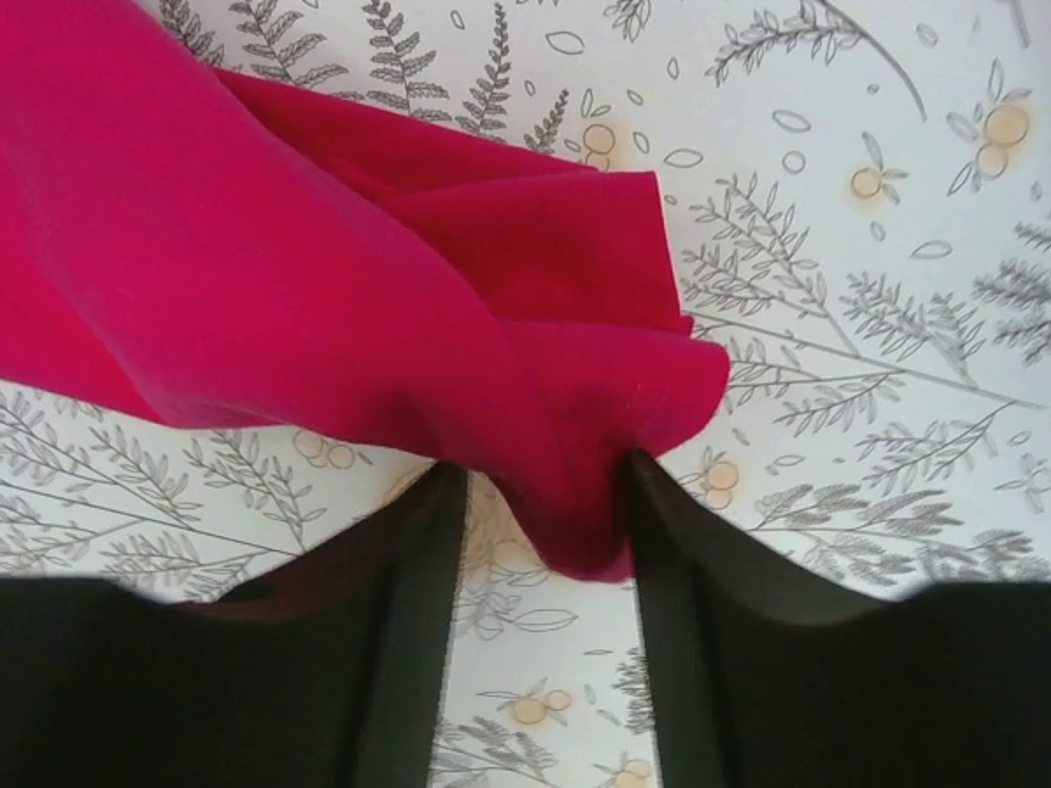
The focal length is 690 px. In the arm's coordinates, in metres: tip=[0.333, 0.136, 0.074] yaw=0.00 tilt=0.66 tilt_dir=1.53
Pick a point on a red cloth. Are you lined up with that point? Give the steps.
Red cloth: pixel (226, 249)
Spot straight below the gripper: (546, 463)
Offset right in the image: about -0.059 m
Offset up in the image: about 0.046 m
Image right, in the arm's axes = (cos(yaw), sin(yaw)) = (cos(0.00), sin(0.00)) = (1.000, 0.000)
Image up, in the arm's axes = (-sin(yaw), cos(yaw)) = (0.000, 1.000)
Move = offset right * image right + offset up * image up = -0.059 * (1.000, 0.000) + 0.046 * (0.000, 1.000) = (-0.059, 0.046) m
Goal = tip + move = (0.333, 0.136) + (-0.059, 0.046) = (0.274, 0.182) m
Length of the move = sqrt((-0.059)^2 + 0.046^2) = 0.075 m
Lined up (within 0.02 m)? 0.075 >= 0.02, so no
